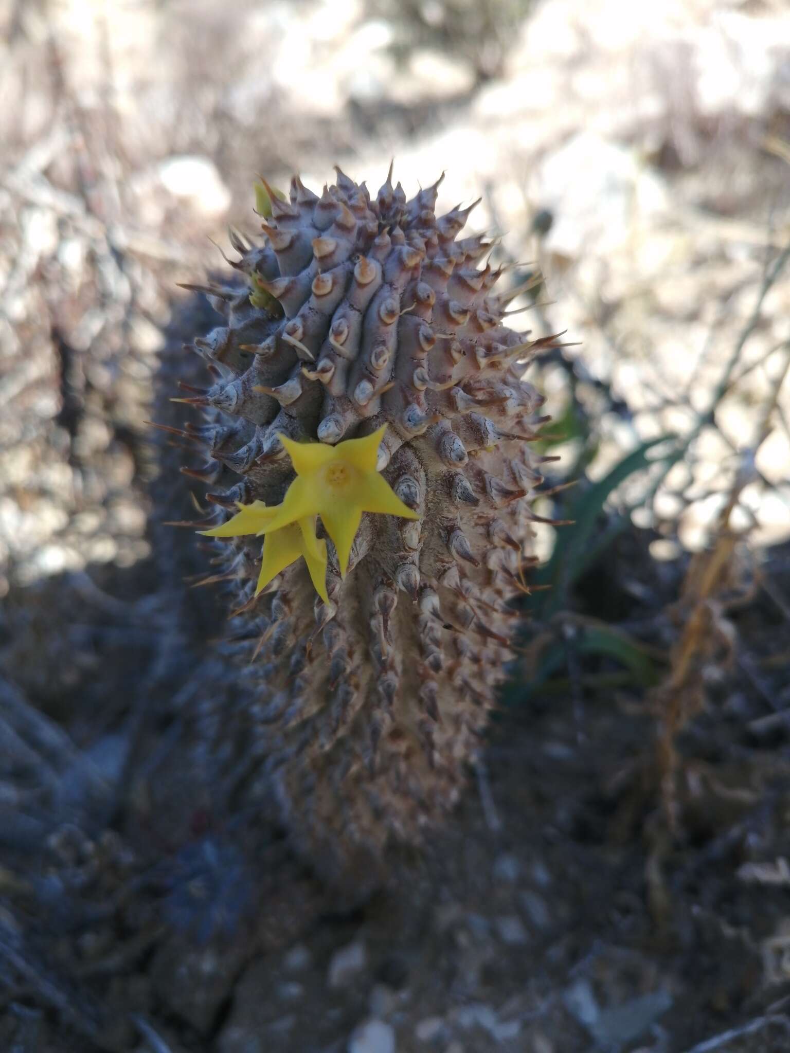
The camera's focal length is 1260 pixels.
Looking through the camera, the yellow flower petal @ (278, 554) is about 17.9 cm away.
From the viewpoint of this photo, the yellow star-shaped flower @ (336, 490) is 17.5 cm away.
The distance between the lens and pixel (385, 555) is 19.6 cm.
